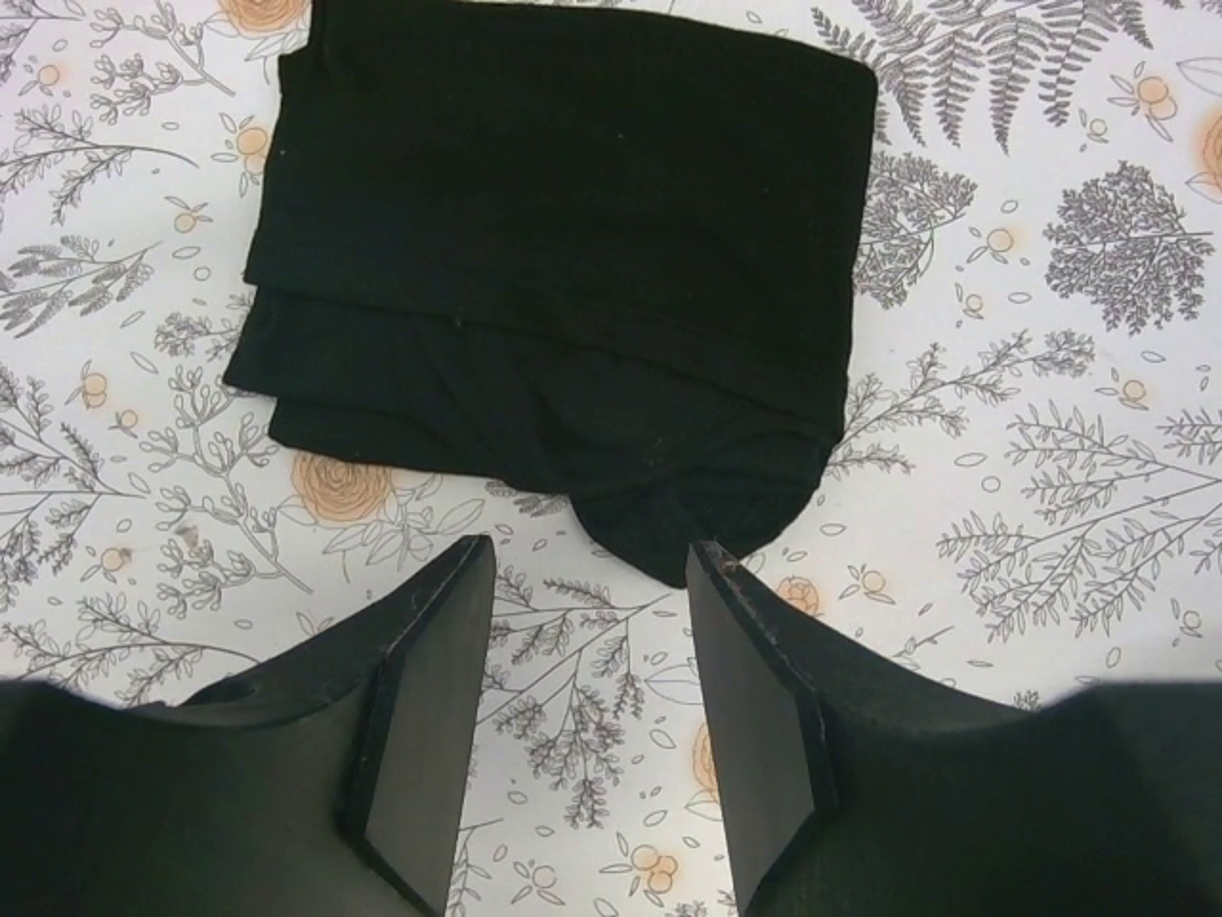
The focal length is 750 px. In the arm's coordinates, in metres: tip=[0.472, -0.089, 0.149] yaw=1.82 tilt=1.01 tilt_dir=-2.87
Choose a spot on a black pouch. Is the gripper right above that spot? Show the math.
Black pouch: at (554, 268)
Spot straight below the gripper: (608, 560)
Error right in the image ≈ -0.018 m
Error up in the image ≈ 0.103 m
Image right, in the arm's axes = (cos(yaw), sin(yaw)) = (cos(1.82), sin(1.82)) = (-0.247, 0.969)
Image up, in the arm's axes = (-sin(yaw), cos(yaw)) = (-0.969, -0.247)
Move = error right × image right + error up × image up = -0.018 × (-0.247, 0.969) + 0.103 × (-0.969, -0.247) = (-0.095, -0.043) m
Goal = tip + move = (0.472, -0.089) + (-0.095, -0.043) = (0.377, -0.132) m
Distance to move = √((-0.095)² + (-0.043)²) = 0.104 m
Lined up (within 0.02 m)? 0.104 ≥ 0.02, so no
